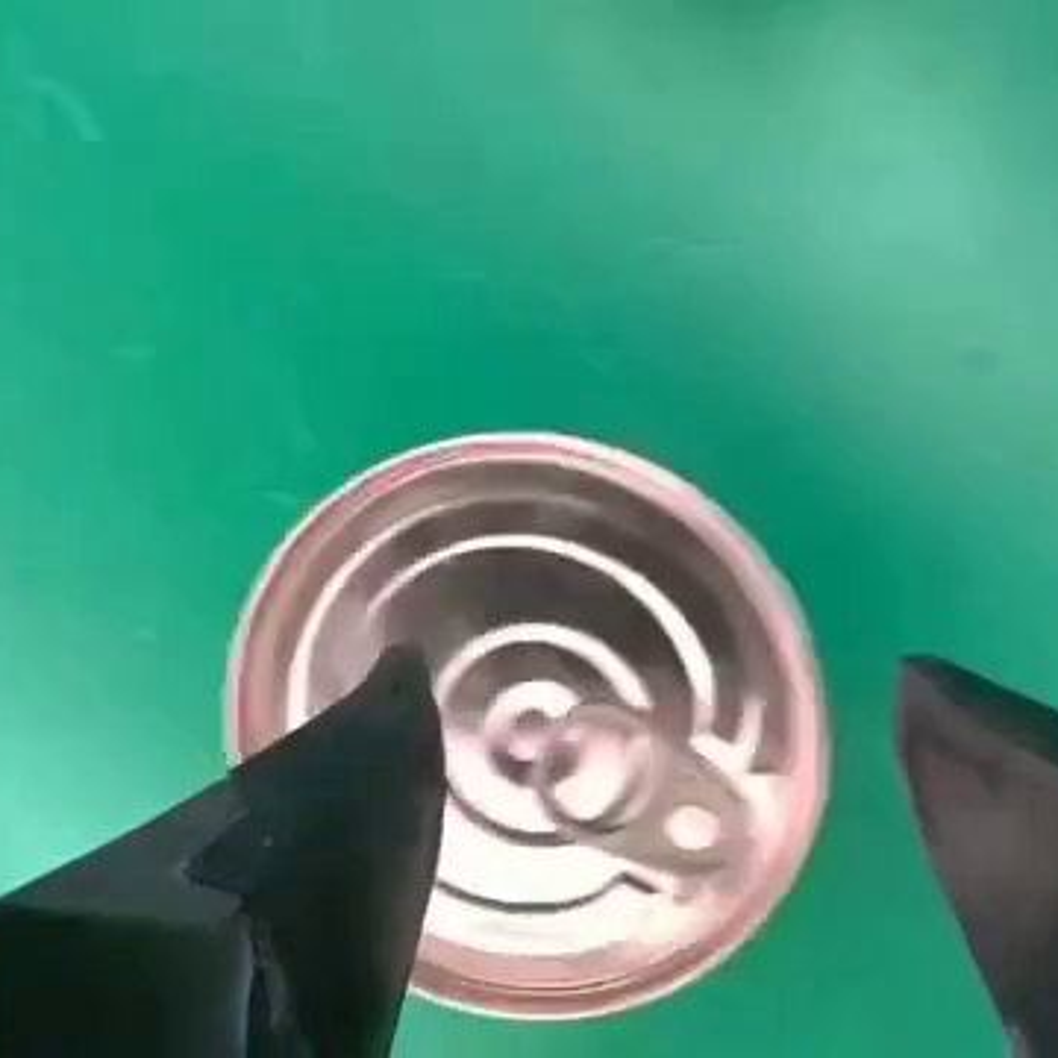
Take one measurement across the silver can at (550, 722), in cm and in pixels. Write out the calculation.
Physical size ≈ 8.4 cm
Opposite edges: (360, 481), (731, 952)
Apparent size = √((731 − 360)² + (952 − 481)²) = 600 px
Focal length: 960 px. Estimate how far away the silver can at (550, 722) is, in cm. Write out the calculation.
Distance = focal length × physical size / apparent size = 960 × 8.4 / 600 = 13.4 cm
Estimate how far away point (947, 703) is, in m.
0.094
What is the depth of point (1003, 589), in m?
0.163
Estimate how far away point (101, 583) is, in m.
0.186
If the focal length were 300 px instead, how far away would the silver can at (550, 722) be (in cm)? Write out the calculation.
Distance = focal length × physical size / apparent size = 300 × 8.4 / 600 = 4.2 cm
